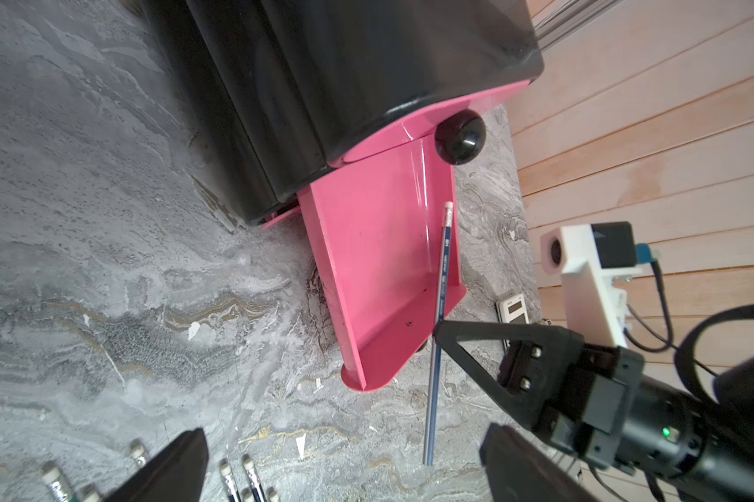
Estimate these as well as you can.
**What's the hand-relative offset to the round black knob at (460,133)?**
To touch the round black knob at (460,133), the robot must shift its gripper 6.9 cm right, 7.6 cm up and 13.1 cm forward.

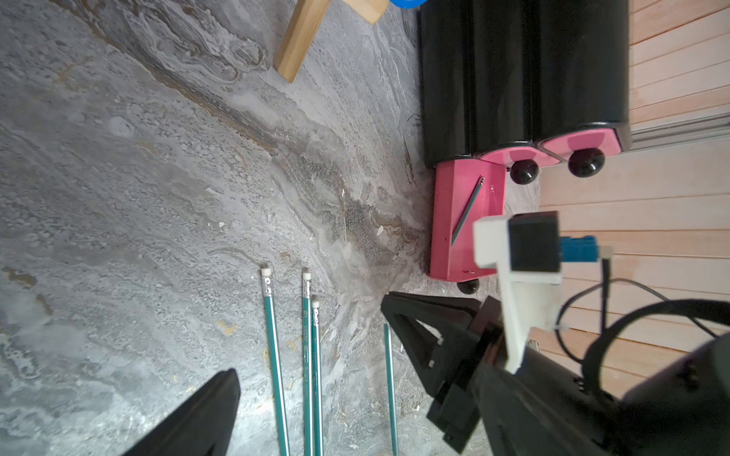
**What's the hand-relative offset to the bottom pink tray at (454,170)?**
To touch the bottom pink tray, the robot must shift its gripper 11.2 cm right, 1.5 cm up and 23.3 cm forward.

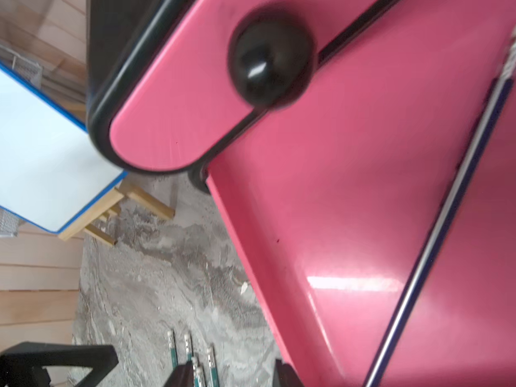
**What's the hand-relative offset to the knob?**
To touch the knob, the robot must shift its gripper 1.0 cm right, 9.4 cm up and 3.8 cm forward.

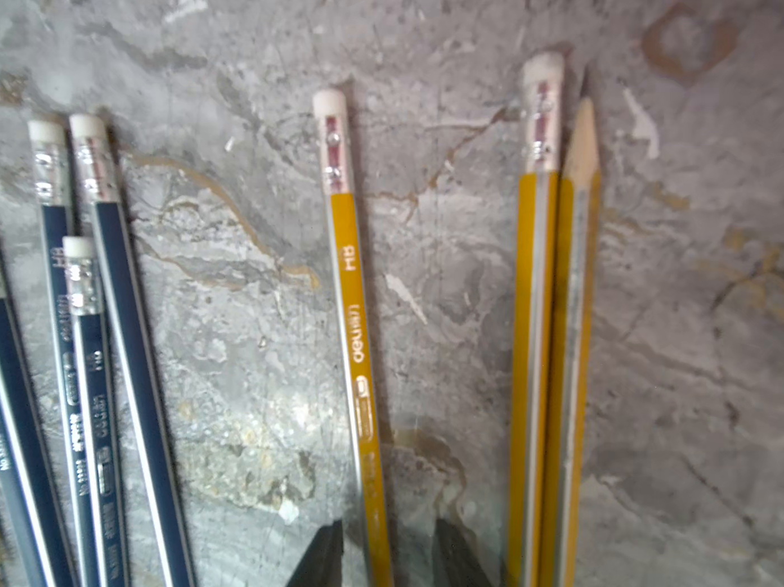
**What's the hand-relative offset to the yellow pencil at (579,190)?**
To touch the yellow pencil at (579,190), the robot must shift its gripper 3.6 cm right, 7.8 cm up and 1.5 cm forward.

